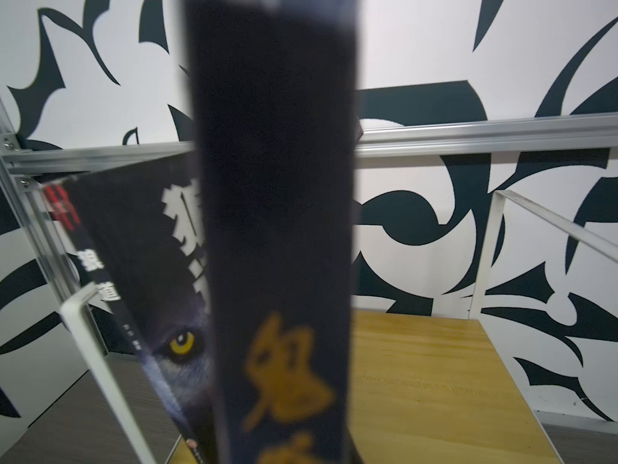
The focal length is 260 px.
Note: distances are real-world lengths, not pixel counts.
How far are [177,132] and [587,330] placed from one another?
66.7cm

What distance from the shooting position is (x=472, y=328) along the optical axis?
1.016 feet

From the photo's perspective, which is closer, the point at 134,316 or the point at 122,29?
the point at 134,316

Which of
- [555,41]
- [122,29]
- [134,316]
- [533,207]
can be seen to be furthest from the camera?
[122,29]

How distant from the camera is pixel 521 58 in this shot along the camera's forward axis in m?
0.29

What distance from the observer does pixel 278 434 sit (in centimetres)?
7.9

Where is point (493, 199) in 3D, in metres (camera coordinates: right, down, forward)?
(0.186, -0.030, 0.268)

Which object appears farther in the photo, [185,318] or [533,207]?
[533,207]

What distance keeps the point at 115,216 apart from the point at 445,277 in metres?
0.42

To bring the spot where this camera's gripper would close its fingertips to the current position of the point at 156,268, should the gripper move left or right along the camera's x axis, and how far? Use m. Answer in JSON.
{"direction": "left", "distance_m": 0.090}

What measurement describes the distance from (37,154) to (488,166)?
0.67m

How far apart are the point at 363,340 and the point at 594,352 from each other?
1.275 ft

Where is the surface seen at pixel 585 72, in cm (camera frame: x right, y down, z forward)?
(29.6, -15.9, 28.9)

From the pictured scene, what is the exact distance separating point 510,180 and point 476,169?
0.04 m

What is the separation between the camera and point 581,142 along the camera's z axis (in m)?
0.28

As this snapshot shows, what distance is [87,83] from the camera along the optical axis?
0.38 m

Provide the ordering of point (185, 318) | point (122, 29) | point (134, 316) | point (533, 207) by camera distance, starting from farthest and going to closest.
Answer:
1. point (122, 29)
2. point (533, 207)
3. point (185, 318)
4. point (134, 316)

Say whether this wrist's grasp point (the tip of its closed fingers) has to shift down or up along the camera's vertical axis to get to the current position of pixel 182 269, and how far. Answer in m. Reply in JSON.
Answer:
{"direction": "up", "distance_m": 0.027}

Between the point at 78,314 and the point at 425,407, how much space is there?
0.26 metres

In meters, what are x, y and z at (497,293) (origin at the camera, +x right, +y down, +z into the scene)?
(0.286, 0.088, 0.401)

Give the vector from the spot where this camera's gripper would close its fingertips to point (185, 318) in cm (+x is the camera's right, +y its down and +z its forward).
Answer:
(-8.1, 0.4, 8.1)

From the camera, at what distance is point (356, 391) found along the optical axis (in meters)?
0.25

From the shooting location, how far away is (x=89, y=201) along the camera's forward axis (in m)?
0.13

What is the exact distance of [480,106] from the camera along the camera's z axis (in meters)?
0.31

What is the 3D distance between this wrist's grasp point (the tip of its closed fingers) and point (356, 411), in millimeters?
172

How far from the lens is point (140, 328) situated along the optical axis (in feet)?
0.47

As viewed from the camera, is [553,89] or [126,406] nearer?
[126,406]
